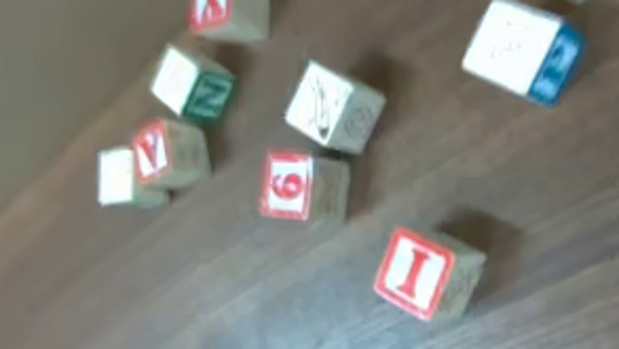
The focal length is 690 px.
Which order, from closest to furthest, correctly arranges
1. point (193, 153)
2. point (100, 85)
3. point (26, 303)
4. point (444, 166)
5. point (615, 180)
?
point (615, 180)
point (444, 166)
point (193, 153)
point (100, 85)
point (26, 303)

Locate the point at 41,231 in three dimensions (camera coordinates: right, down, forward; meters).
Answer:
(-0.195, 0.041, 0.507)

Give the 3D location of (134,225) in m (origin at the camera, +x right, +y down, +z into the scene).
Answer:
(-0.111, 0.032, 0.441)

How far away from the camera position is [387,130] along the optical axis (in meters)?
0.330

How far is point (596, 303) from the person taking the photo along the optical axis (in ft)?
0.862

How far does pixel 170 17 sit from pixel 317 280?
186 mm

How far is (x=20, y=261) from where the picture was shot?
1.709ft

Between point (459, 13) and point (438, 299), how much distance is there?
130mm

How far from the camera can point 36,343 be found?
0.494 meters

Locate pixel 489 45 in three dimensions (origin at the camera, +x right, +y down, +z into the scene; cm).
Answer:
(7.2, -5.2, 27.1)

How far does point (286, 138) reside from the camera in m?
0.368

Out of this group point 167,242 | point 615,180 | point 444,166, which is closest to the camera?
point 615,180

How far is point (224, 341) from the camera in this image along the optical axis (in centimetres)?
38.1

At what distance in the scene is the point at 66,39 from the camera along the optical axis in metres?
0.401

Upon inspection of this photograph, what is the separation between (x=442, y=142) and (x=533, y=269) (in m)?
0.070

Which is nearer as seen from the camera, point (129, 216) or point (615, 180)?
point (615, 180)

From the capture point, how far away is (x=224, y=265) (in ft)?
1.272

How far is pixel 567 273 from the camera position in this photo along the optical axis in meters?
0.271

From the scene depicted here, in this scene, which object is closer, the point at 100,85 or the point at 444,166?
the point at 444,166

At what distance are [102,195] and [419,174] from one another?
198mm

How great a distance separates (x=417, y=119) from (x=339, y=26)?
0.227ft

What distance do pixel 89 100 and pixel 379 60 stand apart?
0.218 meters

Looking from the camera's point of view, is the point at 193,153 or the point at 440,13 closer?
the point at 440,13
